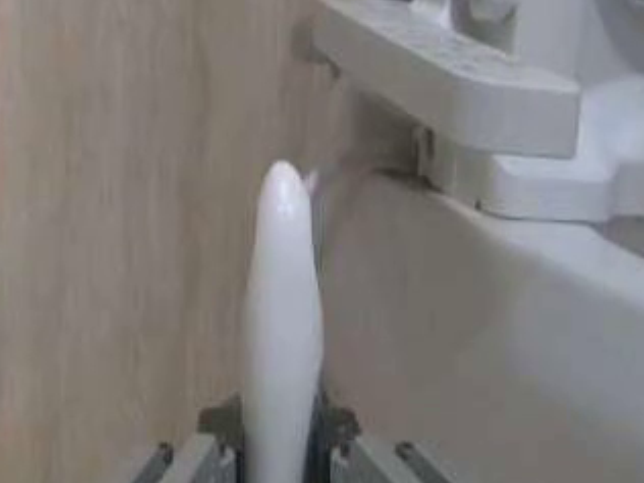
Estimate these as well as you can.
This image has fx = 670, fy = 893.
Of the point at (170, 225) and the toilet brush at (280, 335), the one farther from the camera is the point at (170, 225).
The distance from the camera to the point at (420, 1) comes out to 0.577 meters.
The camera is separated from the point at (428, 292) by 0.491 meters.
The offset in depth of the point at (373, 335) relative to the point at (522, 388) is 0.159 meters.
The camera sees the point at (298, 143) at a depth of 0.814 meters.
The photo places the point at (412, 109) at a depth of 0.363 meters.
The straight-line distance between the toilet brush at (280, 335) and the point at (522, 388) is 0.260 meters.
